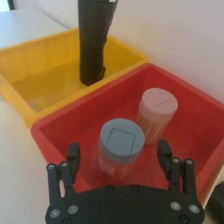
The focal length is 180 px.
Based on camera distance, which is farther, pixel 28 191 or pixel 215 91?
pixel 215 91

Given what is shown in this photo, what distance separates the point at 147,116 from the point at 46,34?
1.316 ft

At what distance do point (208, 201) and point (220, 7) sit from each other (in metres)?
0.258

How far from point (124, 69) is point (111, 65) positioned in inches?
3.89

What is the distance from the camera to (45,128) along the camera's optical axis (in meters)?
0.219

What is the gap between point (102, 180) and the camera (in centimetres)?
24.7

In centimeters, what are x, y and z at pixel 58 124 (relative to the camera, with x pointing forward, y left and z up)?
(23.4, 6.8, -1.6)

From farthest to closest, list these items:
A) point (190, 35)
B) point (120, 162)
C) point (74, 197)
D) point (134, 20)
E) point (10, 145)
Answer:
point (134, 20)
point (190, 35)
point (10, 145)
point (120, 162)
point (74, 197)

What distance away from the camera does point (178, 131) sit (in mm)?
317

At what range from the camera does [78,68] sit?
0.408 meters

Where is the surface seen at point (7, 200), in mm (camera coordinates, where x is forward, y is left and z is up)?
(222, 128, -108)

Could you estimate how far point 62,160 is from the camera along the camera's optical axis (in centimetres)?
18.8

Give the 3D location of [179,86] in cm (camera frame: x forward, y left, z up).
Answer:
(30.1, -11.2, 4.3)

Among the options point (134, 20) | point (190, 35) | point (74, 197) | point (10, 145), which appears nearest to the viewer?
point (74, 197)

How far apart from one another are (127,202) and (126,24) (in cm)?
36.5

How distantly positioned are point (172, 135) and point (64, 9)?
45.1 centimetres

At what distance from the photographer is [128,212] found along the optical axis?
0.101 meters

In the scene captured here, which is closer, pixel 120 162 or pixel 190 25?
pixel 120 162

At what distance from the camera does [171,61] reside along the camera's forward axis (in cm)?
35.0

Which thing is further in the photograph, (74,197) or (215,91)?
(215,91)

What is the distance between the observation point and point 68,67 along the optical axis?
1.338 feet

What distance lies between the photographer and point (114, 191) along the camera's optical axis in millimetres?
113

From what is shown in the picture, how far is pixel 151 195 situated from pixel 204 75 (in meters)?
0.274
